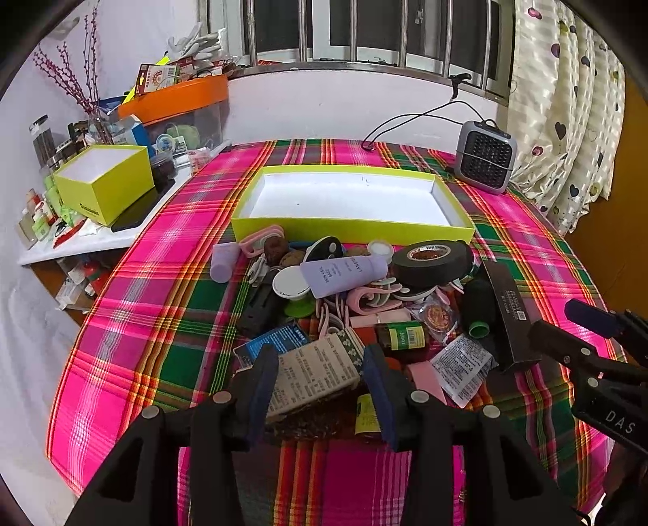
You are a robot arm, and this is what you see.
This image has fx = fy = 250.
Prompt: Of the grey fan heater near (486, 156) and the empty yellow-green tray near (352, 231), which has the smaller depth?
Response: the empty yellow-green tray

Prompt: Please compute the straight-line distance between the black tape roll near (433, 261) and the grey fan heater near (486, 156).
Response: 34.2 cm

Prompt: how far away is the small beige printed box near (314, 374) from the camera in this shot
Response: 12.7 cm

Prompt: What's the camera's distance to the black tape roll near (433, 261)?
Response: 19.3 cm

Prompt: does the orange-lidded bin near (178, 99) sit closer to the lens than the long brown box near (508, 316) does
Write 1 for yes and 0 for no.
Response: 0

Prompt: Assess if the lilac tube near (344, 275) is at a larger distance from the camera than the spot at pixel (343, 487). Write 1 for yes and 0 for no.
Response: 1

